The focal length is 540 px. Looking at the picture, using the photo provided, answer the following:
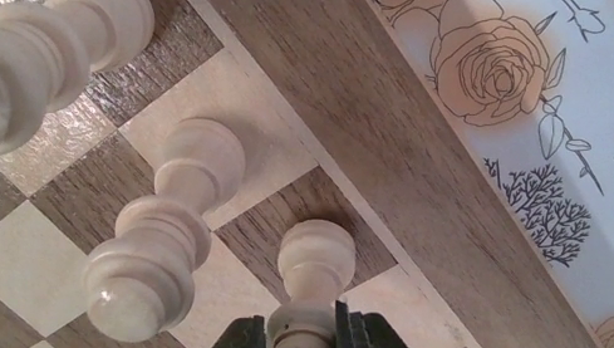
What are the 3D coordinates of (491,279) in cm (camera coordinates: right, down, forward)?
(4.2, 2.4, 12.4)

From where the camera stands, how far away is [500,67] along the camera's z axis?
125 millimetres

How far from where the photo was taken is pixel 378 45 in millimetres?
100

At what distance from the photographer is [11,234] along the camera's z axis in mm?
126

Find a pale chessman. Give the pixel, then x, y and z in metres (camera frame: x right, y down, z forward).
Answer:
(318,254), at (0.002, 0.017, 0.112)

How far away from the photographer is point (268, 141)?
0.364ft

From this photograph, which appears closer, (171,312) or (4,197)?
(171,312)

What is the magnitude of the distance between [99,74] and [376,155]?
0.058 meters

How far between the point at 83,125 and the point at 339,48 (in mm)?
56

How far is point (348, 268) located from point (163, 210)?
0.159 ft

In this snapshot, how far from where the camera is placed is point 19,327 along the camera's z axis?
0.460 ft

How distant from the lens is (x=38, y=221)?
0.407 ft

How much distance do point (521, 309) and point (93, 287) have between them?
9.8 centimetres

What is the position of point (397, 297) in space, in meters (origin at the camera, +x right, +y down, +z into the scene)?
(0.021, 0.029, 0.128)

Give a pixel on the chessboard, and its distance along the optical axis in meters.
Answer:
[421,162], 0.111 meters

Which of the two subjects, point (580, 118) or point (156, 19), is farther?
point (580, 118)

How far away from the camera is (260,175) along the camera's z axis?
4.52 inches

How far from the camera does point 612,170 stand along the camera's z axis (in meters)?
0.136

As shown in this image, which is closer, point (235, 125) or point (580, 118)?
point (235, 125)
